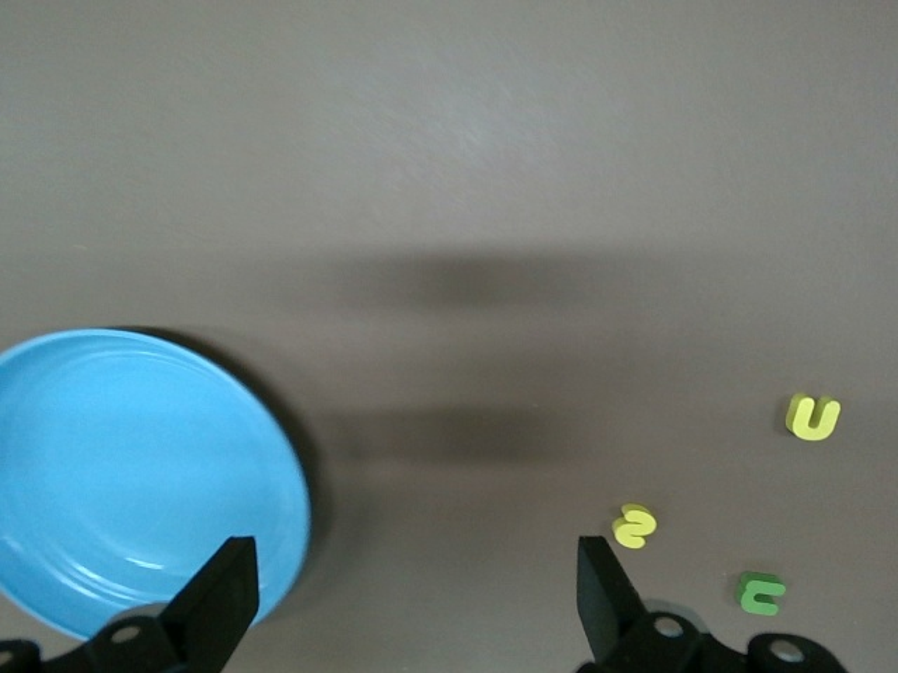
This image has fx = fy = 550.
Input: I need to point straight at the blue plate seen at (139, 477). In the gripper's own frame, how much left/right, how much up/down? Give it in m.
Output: 0.172 metres left and 0.029 metres down
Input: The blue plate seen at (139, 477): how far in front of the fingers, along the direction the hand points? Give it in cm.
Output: roughly 14.7 centimetres
